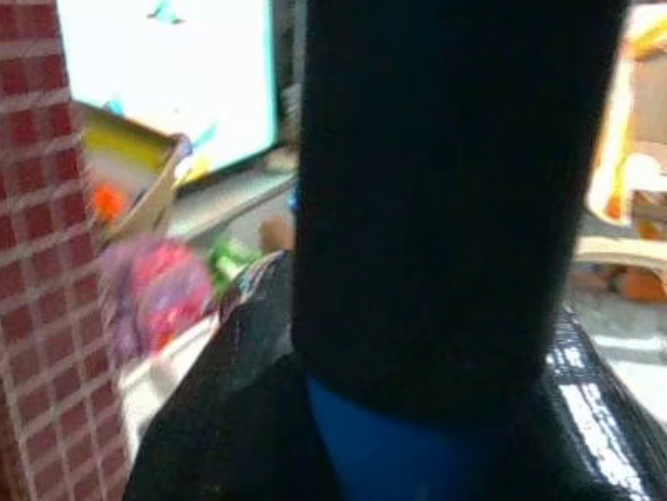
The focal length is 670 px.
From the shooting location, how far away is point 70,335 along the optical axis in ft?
2.533

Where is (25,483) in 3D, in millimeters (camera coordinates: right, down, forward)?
(-342, 259, 745)

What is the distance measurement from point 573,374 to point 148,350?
0.972m

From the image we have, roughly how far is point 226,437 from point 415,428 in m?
0.017

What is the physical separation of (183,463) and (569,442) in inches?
1.38

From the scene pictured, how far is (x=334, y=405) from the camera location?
6.1cm

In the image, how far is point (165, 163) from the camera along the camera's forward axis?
3.977 ft

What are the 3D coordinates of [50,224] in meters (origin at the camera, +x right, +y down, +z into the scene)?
(-0.308, -0.028, 0.731)

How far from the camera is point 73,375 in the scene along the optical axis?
0.783m

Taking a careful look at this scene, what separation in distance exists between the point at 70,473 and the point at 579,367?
838mm

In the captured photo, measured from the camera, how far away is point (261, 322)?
0.070 m

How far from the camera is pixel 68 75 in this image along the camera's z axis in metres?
0.720

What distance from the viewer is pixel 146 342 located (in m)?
0.985

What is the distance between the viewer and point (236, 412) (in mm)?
61

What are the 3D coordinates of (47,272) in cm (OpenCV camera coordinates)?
(-31.3, 2.5, 73.4)

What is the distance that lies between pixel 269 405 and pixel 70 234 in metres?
0.753

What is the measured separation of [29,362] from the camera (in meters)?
0.725
